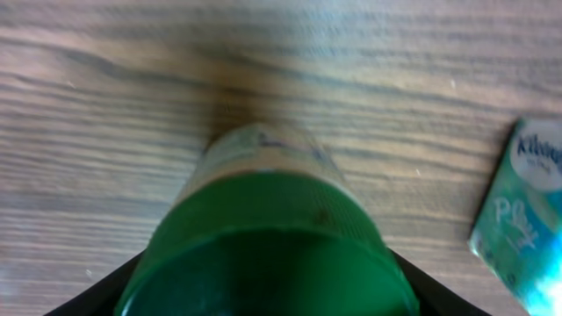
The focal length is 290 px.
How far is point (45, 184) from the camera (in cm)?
13.2
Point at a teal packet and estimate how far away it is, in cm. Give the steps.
Location: (515, 238)
Edge pixels: (515, 129), (515, 296)
Apparent size = 296 - 129 = 167 px
Real size ≈ 7.5 cm
Distance from the camera = focal length · real size / apparent size = 290 · 7.5 / 167 = 13.0 cm
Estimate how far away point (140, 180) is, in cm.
13.5
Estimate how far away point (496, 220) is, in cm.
13.6
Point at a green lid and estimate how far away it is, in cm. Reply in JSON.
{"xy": [266, 248], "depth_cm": 6.1}
